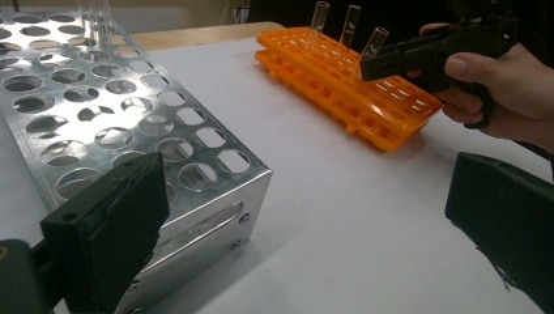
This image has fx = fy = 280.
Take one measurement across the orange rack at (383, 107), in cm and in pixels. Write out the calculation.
Real span ≈ 23.6 cm
Opposite edges: (257, 38), (417, 128)
Span in pixels = √((417 − 257)² + (128 − 38)²) = 184 px
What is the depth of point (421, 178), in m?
0.31
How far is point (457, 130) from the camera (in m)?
0.43
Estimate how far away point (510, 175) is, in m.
0.07
